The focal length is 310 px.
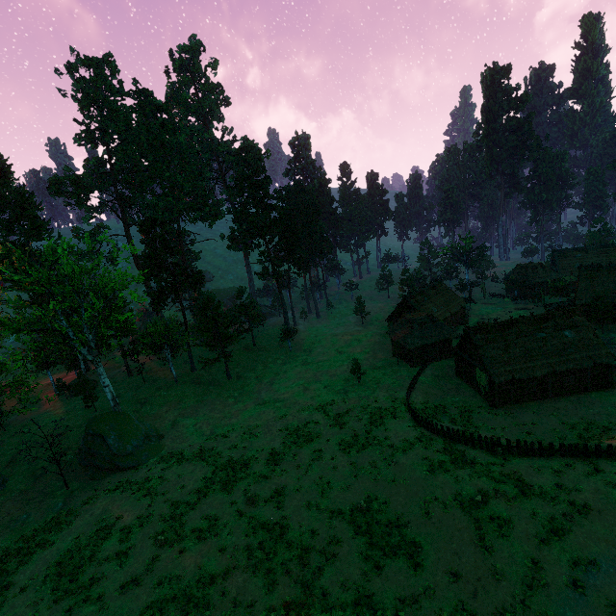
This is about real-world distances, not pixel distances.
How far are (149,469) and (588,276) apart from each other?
63378mm

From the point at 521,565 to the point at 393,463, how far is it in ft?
32.5

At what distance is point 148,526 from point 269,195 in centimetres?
5285

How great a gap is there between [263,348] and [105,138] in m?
45.5

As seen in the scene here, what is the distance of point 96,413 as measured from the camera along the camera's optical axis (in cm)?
4031

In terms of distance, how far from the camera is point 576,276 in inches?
2368

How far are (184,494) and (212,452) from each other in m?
5.50

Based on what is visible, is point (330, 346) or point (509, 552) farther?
point (330, 346)

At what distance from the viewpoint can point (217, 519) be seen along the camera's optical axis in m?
23.3

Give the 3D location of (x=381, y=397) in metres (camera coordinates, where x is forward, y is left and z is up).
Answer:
(36.56, -8.74, -10.57)

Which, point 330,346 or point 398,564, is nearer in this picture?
point 398,564

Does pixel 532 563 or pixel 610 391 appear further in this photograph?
pixel 610 391

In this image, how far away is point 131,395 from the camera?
144ft

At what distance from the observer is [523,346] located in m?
33.1

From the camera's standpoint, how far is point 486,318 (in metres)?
56.2

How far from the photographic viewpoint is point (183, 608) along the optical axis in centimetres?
1755

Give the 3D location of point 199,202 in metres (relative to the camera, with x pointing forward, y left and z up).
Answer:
(59.47, 20.91, 20.35)

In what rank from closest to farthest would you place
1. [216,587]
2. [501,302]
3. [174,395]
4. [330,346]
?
[216,587] → [174,395] → [330,346] → [501,302]

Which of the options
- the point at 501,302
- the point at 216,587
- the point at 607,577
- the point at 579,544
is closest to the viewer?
the point at 607,577

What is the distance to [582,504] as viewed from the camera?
698 inches

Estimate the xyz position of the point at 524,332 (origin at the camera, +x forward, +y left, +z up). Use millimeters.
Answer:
(33781, -23700, -2692)

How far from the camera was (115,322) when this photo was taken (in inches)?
1390

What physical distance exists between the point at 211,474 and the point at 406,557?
17.9 m
